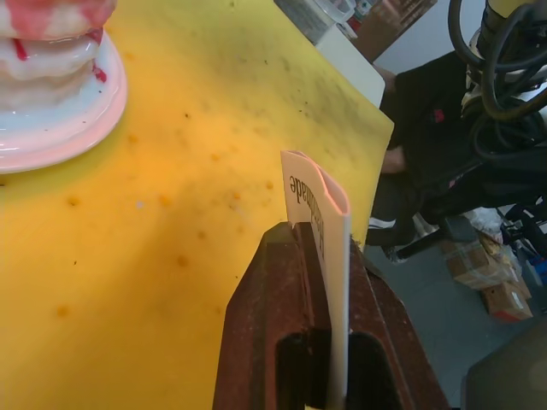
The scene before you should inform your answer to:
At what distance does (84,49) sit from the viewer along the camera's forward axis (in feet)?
0.40

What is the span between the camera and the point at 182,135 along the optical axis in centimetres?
18.0

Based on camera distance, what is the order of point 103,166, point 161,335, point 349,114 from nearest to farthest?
point 161,335 < point 103,166 < point 349,114

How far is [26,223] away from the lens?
112mm

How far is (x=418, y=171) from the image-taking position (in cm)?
87.1

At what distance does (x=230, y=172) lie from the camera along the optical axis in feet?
0.62

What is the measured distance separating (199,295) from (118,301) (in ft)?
0.10

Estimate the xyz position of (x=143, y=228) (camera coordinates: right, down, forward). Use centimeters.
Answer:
(-5.3, 1.0, 13.7)

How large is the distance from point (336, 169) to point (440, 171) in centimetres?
68.6

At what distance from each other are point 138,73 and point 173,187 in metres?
0.07

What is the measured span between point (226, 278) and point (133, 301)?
1.65 inches

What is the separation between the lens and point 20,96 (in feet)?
0.37

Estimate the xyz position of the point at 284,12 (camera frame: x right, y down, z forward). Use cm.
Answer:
(1.3, -22.7, 39.7)

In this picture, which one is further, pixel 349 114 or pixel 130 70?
pixel 349 114

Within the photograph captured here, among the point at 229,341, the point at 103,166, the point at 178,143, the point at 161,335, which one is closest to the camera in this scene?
the point at 229,341

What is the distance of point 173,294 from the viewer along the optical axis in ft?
0.43

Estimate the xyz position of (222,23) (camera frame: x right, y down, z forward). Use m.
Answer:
(-0.042, -0.149, 0.276)

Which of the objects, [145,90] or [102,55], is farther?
[145,90]

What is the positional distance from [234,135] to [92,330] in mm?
136

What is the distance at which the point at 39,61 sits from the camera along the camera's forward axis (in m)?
0.11

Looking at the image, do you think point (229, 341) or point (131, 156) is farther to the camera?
point (131, 156)

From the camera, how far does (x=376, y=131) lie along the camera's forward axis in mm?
382

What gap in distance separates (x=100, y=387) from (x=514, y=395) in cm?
22.2
